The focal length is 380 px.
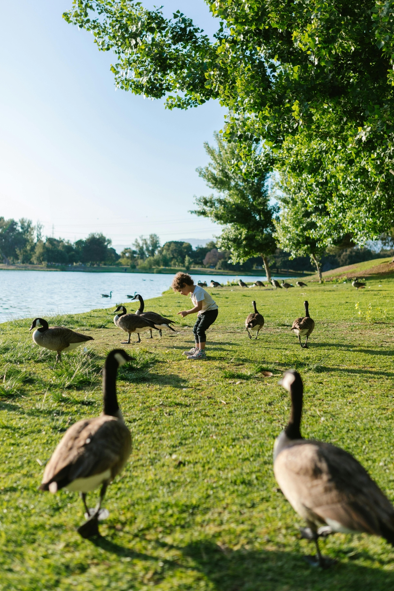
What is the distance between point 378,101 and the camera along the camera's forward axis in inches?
365

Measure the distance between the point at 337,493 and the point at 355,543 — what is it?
0.88m

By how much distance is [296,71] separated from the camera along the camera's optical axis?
30.7 feet

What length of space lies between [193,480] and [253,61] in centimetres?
1030

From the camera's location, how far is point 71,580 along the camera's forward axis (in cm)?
284

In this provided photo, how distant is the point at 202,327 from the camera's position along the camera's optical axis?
10050 millimetres

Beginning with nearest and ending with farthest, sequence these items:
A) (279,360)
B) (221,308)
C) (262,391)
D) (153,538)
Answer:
(153,538), (262,391), (279,360), (221,308)

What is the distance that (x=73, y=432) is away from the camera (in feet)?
11.5

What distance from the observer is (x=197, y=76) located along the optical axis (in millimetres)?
10948

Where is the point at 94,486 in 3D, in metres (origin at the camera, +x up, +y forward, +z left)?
(-1.64, 3.31, 0.88)

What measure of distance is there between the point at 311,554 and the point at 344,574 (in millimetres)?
276

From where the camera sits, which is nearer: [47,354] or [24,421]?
[24,421]

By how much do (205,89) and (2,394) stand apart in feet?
31.8

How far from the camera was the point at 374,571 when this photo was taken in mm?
2942

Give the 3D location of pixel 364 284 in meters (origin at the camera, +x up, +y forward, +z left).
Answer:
(0.97, 32.08, -14.09)

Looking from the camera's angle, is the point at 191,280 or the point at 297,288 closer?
the point at 191,280

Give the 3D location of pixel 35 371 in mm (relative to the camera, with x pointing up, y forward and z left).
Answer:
(-1714, 8645, 3629)

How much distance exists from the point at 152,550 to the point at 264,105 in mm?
10082

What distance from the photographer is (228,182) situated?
45.3m

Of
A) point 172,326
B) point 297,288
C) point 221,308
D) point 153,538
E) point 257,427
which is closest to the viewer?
point 153,538

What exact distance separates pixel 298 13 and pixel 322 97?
1.95 m

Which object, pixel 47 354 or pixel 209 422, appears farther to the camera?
pixel 47 354

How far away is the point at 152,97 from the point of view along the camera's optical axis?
11950mm
